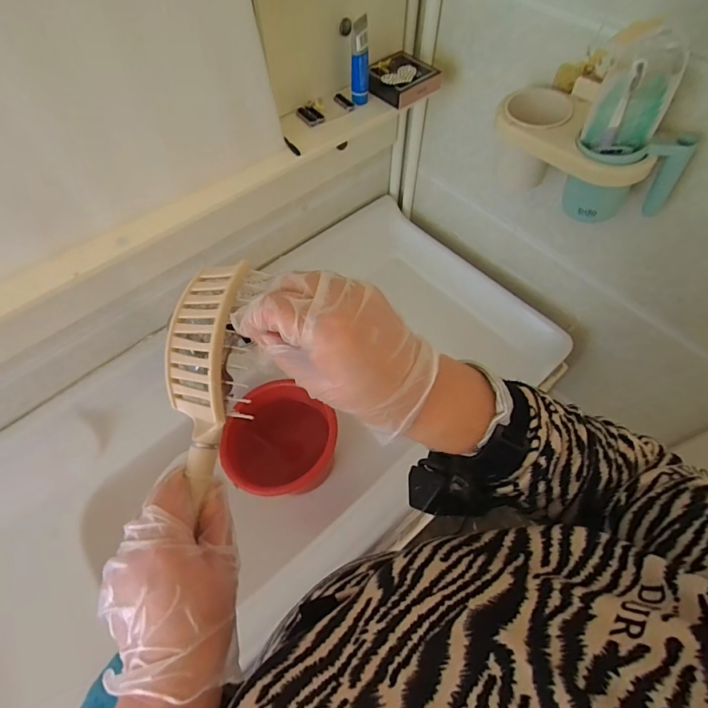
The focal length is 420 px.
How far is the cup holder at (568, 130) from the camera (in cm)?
49.7
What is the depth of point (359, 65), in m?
0.55
